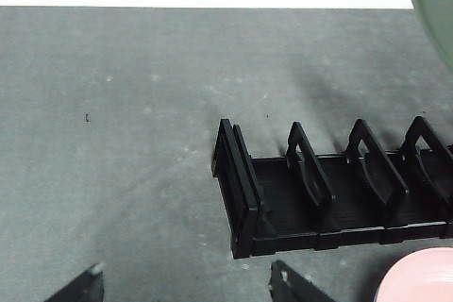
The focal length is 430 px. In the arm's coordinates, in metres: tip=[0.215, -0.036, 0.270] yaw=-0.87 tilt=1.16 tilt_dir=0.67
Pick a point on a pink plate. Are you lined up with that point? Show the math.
Pink plate: pixel (429, 297)
Where the gripper would land if it went straight down: below the picture
Offset right in the picture ≈ 0.241 m
Offset up in the picture ≈ 0.141 m
Picture right, in the arm's axes = (cos(yaw), sin(yaw)) = (cos(-0.87), sin(-0.87)) = (0.645, -0.764)
Picture up, in the arm's axes = (-sin(yaw), cos(yaw)) = (0.764, 0.645)
Move = offset right × picture right + offset up × picture up = 0.241 × (0.645, -0.764) + 0.141 × (0.764, 0.645) = (0.263, -0.093) m
Target = tip + move = (0.215, -0.036) + (0.263, -0.093) = (0.478, -0.129) m
Distance to move = √(0.263² + (-0.093)²) = 0.279 m
Lined up (within 0.02 m)? 0.279 ≥ 0.02, so no
